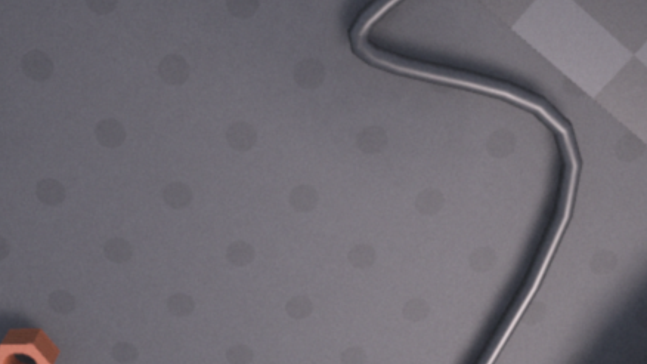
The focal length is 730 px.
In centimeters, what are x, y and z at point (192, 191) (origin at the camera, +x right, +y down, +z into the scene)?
(-3.6, 0.3, 19.8)

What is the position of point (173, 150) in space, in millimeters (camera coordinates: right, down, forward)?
(-40, -9, 193)

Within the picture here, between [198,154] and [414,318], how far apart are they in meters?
0.080

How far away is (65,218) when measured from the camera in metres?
0.198

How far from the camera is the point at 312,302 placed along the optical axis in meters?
0.213

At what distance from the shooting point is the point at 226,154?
0.194 m

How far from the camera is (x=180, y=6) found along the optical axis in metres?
0.180

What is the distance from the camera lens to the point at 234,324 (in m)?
0.214

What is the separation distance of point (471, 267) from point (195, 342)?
0.084m

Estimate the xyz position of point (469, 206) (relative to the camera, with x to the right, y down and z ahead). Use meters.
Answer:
(0.040, 0.007, 0.204)

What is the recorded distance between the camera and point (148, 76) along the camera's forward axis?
18.5cm

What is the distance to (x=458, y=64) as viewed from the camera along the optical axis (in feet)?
0.621

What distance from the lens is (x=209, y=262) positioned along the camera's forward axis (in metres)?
0.206

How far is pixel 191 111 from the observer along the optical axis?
18.9 cm
